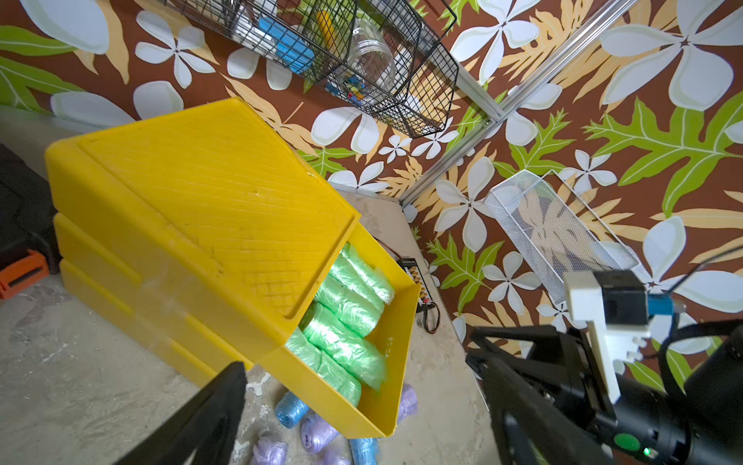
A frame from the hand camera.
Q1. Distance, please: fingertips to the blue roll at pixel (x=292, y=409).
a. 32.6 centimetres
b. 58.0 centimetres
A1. a. 32.6 centimetres

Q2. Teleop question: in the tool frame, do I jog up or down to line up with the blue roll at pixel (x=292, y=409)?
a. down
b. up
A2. a. down

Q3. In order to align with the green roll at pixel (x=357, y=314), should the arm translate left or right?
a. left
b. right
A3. a. left

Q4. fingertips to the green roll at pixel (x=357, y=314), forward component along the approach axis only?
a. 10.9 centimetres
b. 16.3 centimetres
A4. b. 16.3 centimetres

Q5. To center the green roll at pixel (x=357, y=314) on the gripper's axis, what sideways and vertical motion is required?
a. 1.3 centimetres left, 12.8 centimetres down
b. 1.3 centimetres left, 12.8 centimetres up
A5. a. 1.3 centimetres left, 12.8 centimetres down

